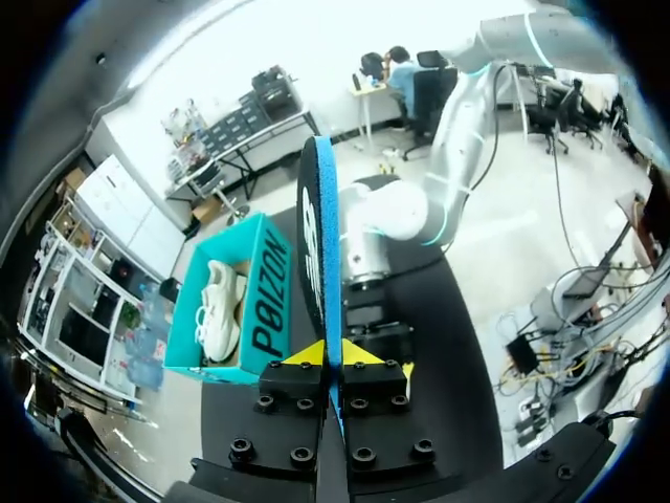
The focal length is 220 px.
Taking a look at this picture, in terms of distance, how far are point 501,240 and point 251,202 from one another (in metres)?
2.706

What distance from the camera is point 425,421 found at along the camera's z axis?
0.288 m

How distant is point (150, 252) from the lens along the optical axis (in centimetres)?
212.0

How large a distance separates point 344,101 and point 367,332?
2.817m

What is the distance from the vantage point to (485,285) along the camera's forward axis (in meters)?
1.090

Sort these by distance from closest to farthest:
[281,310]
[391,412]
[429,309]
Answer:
[391,412] → [429,309] → [281,310]

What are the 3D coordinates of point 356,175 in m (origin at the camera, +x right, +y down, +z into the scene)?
(0.217, -0.844, 2.171)

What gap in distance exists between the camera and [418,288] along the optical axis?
0.454 m

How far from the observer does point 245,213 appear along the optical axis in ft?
8.204

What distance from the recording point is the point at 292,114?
2.036 m

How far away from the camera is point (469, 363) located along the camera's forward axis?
1.060 feet

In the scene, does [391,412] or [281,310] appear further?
[281,310]

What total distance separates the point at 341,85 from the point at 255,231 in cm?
251.2

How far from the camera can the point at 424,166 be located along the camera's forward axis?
6.201 feet

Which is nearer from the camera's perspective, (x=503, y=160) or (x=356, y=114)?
(x=503, y=160)

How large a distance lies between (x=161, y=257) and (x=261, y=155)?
1992 millimetres

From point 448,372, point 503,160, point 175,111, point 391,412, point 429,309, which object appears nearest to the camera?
point 391,412

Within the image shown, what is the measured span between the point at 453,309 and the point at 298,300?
0.366 metres

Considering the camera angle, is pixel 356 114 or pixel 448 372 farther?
pixel 356 114

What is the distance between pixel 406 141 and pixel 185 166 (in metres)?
3.012

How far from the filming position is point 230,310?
546 mm

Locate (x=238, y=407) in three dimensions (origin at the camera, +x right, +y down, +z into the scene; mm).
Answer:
(-238, 366, 411)

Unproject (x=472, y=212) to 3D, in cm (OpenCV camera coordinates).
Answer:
(103.7, -34.0, 141.7)
